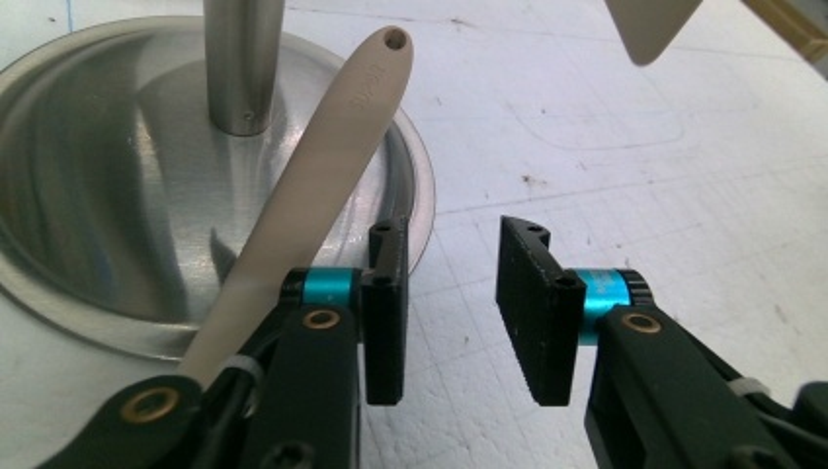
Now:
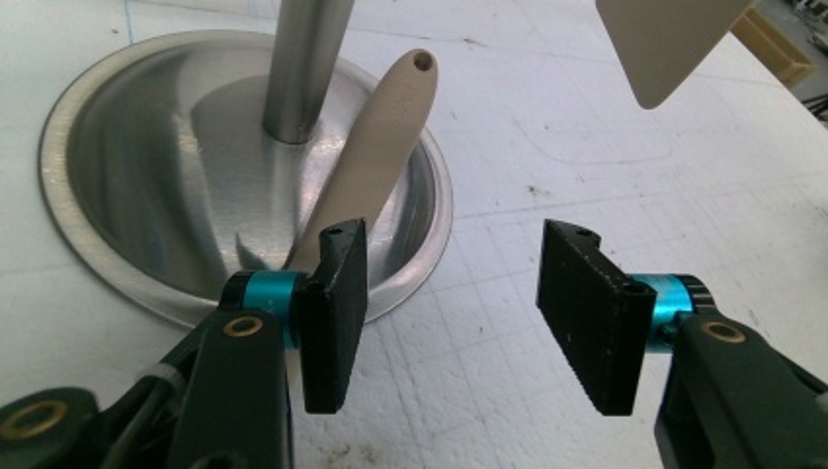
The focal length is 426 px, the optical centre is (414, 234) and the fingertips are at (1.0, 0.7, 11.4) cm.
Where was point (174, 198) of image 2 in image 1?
[119, 204]
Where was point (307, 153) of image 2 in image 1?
[263, 146]
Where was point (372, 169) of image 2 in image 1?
[334, 161]
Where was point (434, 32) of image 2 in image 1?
[418, 13]
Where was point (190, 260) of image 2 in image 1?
[145, 281]
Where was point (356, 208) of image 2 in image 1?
[315, 206]
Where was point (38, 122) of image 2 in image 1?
out of view
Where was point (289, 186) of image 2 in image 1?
[246, 184]
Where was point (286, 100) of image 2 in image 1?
[227, 85]
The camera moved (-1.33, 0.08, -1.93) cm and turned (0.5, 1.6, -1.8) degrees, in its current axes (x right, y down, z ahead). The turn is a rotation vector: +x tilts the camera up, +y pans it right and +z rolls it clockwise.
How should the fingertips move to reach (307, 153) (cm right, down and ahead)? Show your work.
In image 1: (263, 146)
Lens distortion: small
Without the rotation = (263, 146) rotated by (-0.5, -1.6, 1.8) degrees = (253, 144)
Shift in x = 253 − 307 = -54 px
Pixels from centre = 253 − 414 = -161 px
Depth = (focal length × move right − pixels from centre × move ahead) / shift = (426 × (-1.33) − (-161) × (-1.93)) / (-54) = (-566.58 − 310.73) / (-54) = -877.31 / (-54) = 16.2 cm
Right of the camera = (x − centre x) × depth / focal length = (307 − 414) × 16.2 / 426 = -4.1 cm
Down from the camera = (y − centre y) × depth / focal length = (153 − 234) × 16.2 / 426 = -3.1 cm
Offset = (right, down, depth) − fingertips = (-4.1, -3.1, 16.2) − (1.0, 0.7, 11.4) = (-5.1, -3.8, 4.8) cm
Would the fingertips close on that exact spot? no
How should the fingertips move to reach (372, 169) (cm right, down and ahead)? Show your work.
In image 1: (334, 161)
Lens distortion: small
Without the rotation = (334, 161) rotated by (-0.5, -1.6, 1.8) degrees = (324, 162)
Shift in x = 324 − 372 = -48 px
Pixels from centre = 324 − 414 = -90 px
Depth = (focal length × move right − pixels from centre × move ahead) / shift = (426 × (-1.33) − (-90) × (-1.93)) / (-48) = (-566.58 − 173.7) / (-48) = -740.28 / (-48) = 15.4 cm
Right of the camera = (x − centre x) × depth / focal length = (372 − 414) × 15.4 / 426 = -1.5 cm
Down from the camera = (y − centre y) × depth / focal length = (169 − 234) × 15.4 / 426 = -2.3 cm
Offset = (right, down, depth) − fingertips = (-1.5, -2.3, 15.4) − (1.0, 0.7, 11.4) = (-2.5, -3.0, 4.0) cm
Would the fingertips close on that exact spot? no
